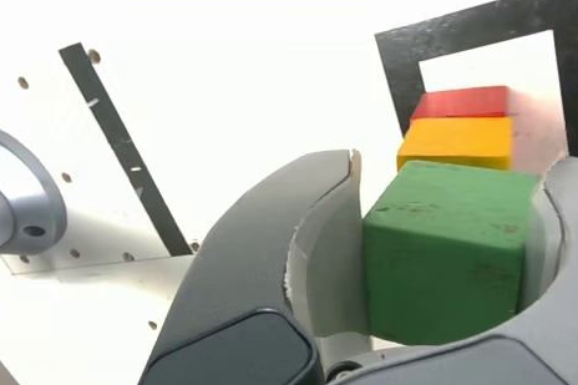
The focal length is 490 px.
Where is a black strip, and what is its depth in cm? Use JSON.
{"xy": [74, 56], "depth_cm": 28.8}
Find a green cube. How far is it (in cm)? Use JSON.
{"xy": [445, 231], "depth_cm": 11.2}
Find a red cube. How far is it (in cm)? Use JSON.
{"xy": [486, 101], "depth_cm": 21.4}
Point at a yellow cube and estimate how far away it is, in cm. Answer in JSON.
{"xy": [464, 141], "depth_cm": 18.0}
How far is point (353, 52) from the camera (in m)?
0.24
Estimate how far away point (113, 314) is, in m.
0.40
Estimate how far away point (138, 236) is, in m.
0.35
